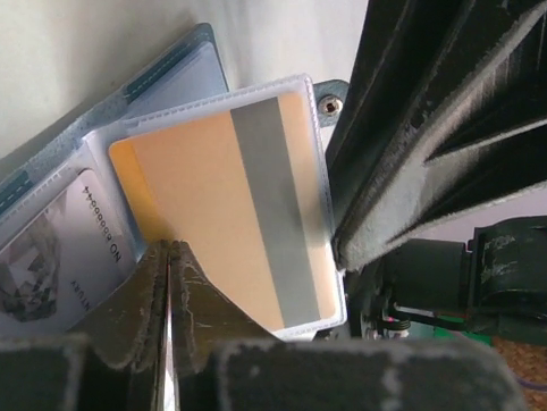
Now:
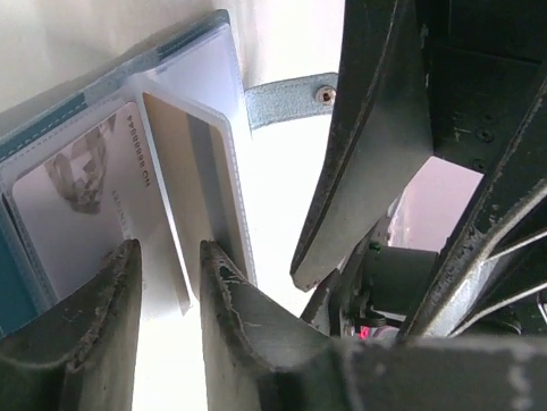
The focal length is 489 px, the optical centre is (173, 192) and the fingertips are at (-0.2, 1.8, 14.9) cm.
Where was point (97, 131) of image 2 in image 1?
[42, 218]
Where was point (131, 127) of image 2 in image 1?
[89, 200]
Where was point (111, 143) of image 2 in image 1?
[64, 227]
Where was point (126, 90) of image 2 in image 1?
[83, 152]
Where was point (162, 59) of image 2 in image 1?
[130, 102]
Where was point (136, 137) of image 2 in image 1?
[97, 210]
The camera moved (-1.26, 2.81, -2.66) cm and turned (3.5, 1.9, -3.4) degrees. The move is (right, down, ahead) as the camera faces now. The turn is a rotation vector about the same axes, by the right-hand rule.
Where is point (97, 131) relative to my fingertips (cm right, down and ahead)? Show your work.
Match in image 1: (42, 218)
Lens distortion: small
Without the rotation = (42, 218) rotated by (-3.5, -1.9, 3.4) degrees = (22, 240)
Parallax in y = 240 - 131 = 109 px
Pixels from centre = 240 - 192 = 48 px
Depth = (focal length * move down - pixels from centre * move ahead) / parallax = (489 * 2.81 - 48 * (-2.66)) / 109 = (1374.09 - (-127.68)) / 109 = 1501.77 / 109 = 13.8 cm
Right of the camera = (x - centre x) * depth / focal length = (97 - 173) * 13.8 / 489 = -2.1 cm
Down from the camera = (y - centre y) * depth / focal length = (131 - 192) * 13.8 / 489 = -1.7 cm
Offset = (right, down, depth) - fingertips = (-2.1, -1.7, 13.8) - (-0.2, 1.8, 14.9) = (-1.9, -3.5, -1.1) cm
Between the fingers? no
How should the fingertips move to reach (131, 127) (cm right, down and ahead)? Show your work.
Match in image 1: (89, 200)
Lens distortion: small
Without the rotation = (89, 200) rotated by (-3.5, -1.9, 3.4) degrees = (71, 225)
Parallax in y = 225 - 127 = 98 px
Pixels from centre = 225 - 192 = 33 px
Depth = (focal length * move down - pixels from centre * move ahead) / parallax = (489 * 2.81 - 33 * (-2.66)) / 98 = (1374.09 - (-87.78)) / 98 = 1461.87 / 98 = 14.9 cm
Right of the camera = (x - centre x) * depth / focal length = (131 - 173) * 14.9 / 489 = -1.3 cm
Down from the camera = (y - centre y) * depth / focal length = (127 - 192) * 14.9 / 489 = -2.0 cm
Offset = (right, down, depth) - fingertips = (-1.3, -2.0, 14.9) - (-0.2, 1.8, 14.9) = (-1.1, -3.8, 0.0) cm
Between the fingers? no
